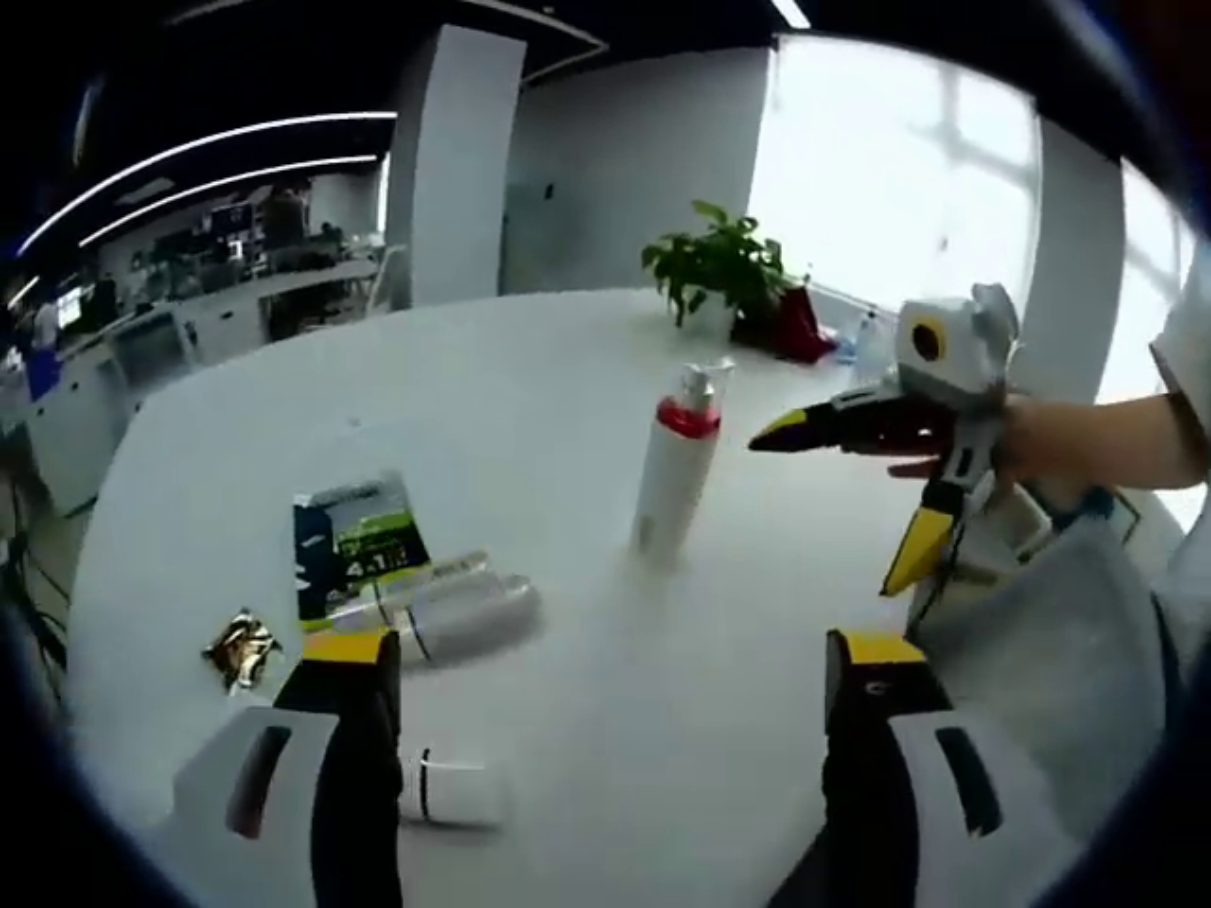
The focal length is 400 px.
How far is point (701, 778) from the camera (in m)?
0.168
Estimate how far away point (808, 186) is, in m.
1.779
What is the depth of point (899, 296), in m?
1.709
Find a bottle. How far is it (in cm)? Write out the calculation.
Pixel: (684, 439)
Edges: (648, 451), (707, 465)
Apparent span = √((707 - 648)² + (465 - 451)²) = 61 px
Physical span ≈ 4.2 cm
Depth = focal length × physical span / apparent span = 400 × 4.2 / 61 = 27.5 cm
